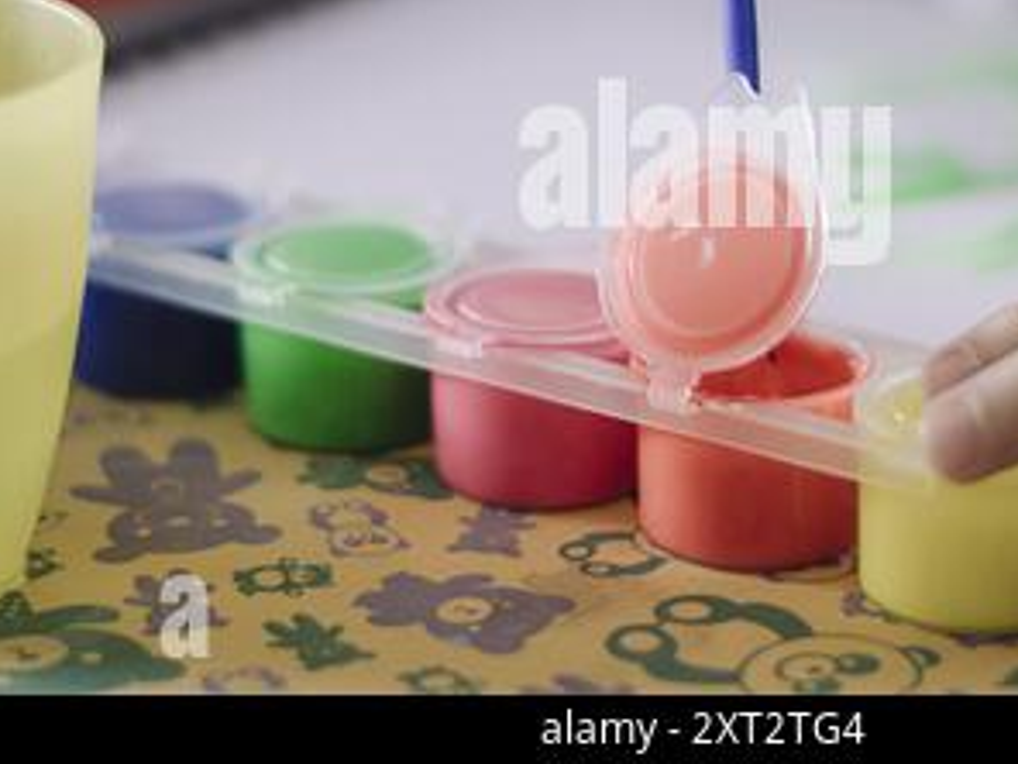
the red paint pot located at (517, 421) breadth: 2.8 cm
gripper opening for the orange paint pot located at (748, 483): 3.6 cm
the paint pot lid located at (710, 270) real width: 3.1 cm
